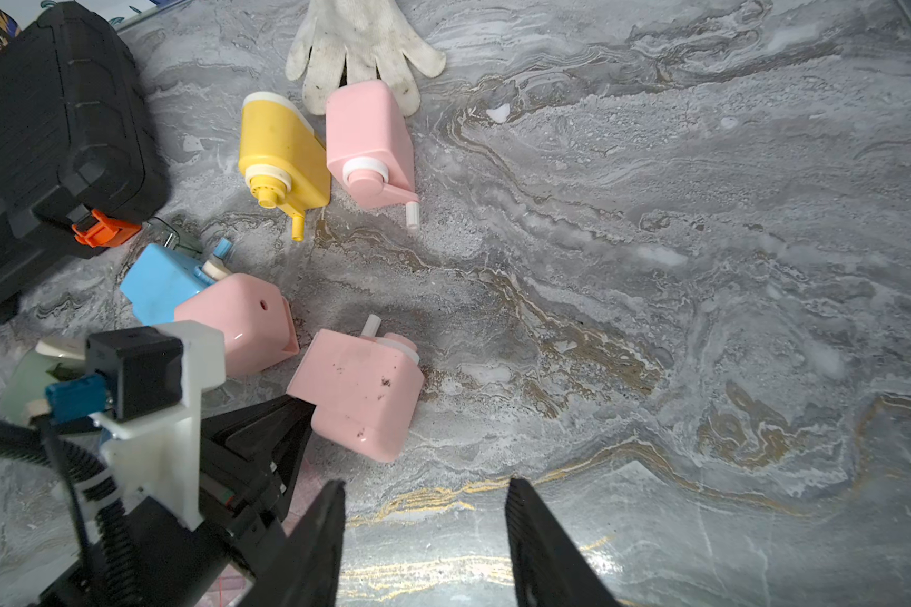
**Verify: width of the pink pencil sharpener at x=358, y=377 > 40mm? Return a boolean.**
True

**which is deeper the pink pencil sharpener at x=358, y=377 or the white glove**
white glove

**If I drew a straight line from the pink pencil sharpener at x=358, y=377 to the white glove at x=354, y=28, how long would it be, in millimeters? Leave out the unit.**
329

